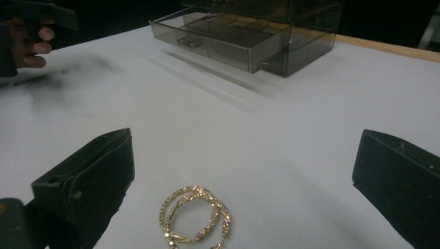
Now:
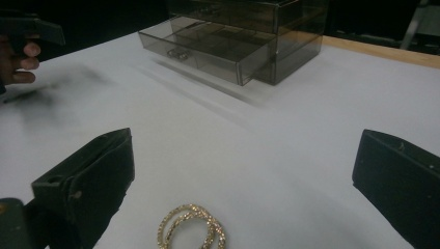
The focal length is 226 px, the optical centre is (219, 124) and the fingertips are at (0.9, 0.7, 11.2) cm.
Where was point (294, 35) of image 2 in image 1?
[308, 27]
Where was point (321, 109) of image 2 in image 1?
[332, 102]
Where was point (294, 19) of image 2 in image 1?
[308, 10]
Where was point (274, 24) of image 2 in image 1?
[288, 12]
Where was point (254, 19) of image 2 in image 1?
[268, 7]
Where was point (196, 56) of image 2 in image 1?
[207, 45]
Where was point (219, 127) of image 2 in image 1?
[227, 114]
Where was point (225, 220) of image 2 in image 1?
[230, 203]
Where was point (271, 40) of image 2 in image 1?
[284, 30]
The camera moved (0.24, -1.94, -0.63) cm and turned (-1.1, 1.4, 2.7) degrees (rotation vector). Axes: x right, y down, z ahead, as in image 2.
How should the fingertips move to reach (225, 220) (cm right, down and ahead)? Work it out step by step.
Same point in image 1: (230, 203)
Lens distortion: small
Without the rotation = (230, 203) rotated by (1.1, -1.4, -2.7) degrees = (228, 198)
Disparity in y = 198 − 220 = -22 px
Pixels from centre = 198 − 124 = 74 px
Depth = (focal length × move down − pixels from centre × move ahead) ÷ disparity = (226 × (-1.94) − 74 × (-0.63)) ÷ (-22) = (-438.44 − (-46.62)) ÷ (-22) = -391.82 ÷ (-22) = 17.8 cm
Right of the camera = (x − centre x) × depth ÷ focal length = (225 − 219) × 17.8 ÷ 226 = 0.5 cm
Down from the camera = (y − centre y) × depth ÷ focal length = (220 − 124) × 17.8 ÷ 226 = 7.6 cm
From the fingertips = (right, down, depth) − fingertips = (0.5, 7.6, 17.8) − (0.9, 0.7, 11.2) = (-0.4, 6.9, 6.6) cm
Is that point where the fingertips would close? no
